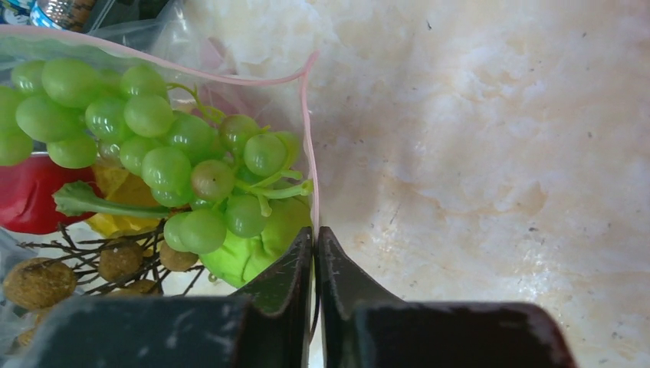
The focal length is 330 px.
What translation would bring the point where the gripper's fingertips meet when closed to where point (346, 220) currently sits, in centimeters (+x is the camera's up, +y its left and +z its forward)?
(-0.5, -1.9, 9.7)

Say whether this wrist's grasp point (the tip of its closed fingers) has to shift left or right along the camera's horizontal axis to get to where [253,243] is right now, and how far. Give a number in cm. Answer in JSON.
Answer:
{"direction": "left", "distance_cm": 3.1}

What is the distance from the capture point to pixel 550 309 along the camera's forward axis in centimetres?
19.8

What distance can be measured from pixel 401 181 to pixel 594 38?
0.129m

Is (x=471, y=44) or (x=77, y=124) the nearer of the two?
(x=77, y=124)

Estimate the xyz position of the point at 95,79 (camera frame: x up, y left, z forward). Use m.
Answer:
(0.046, 0.098, 0.140)

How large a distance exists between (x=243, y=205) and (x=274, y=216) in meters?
0.017

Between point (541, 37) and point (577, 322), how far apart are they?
16.6 centimetres

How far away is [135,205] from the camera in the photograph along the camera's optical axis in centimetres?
16.7

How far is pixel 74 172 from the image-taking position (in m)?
0.166

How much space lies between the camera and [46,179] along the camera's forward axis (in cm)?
15.7

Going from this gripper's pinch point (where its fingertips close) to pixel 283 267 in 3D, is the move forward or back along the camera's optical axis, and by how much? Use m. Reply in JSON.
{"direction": "back", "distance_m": 0.054}

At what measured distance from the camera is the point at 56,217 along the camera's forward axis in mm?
162

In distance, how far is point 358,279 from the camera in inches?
3.42

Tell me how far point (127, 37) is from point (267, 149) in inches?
8.51

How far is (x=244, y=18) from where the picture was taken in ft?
0.851

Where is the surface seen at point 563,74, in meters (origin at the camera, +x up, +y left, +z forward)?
(0.062, -0.133, 0.182)

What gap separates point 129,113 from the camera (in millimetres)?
137

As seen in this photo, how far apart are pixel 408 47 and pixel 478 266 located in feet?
0.486

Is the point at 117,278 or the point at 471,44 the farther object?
the point at 471,44

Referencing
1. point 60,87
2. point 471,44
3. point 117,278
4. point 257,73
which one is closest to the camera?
point 60,87

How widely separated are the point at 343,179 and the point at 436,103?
8.1 cm

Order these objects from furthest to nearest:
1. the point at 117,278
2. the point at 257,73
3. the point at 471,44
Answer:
the point at 257,73 > the point at 471,44 > the point at 117,278

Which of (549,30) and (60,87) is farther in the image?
(549,30)

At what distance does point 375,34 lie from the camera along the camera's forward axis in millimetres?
221

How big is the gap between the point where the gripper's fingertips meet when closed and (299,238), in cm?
2.6

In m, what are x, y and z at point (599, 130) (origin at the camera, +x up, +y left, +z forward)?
(0.030, -0.150, 0.179)
